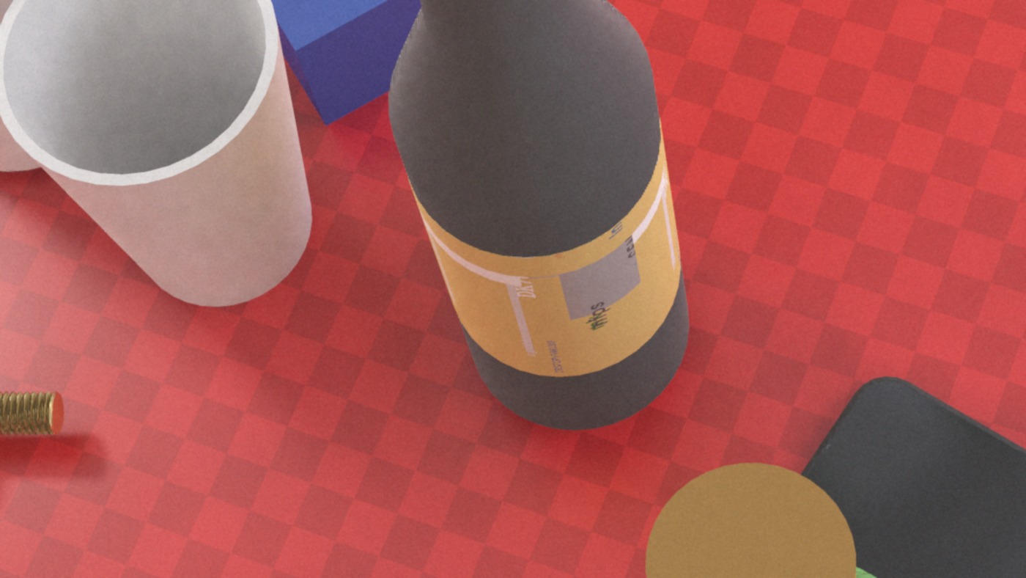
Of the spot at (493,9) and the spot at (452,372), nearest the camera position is the spot at (493,9).
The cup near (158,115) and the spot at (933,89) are 21.4 cm apart.
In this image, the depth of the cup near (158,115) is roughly 73.5 cm.
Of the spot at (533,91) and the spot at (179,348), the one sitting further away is the spot at (179,348).
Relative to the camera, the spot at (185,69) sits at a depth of 72.1 cm.
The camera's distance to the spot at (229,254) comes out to 70.2 cm.
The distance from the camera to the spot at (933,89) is 74.0 cm.
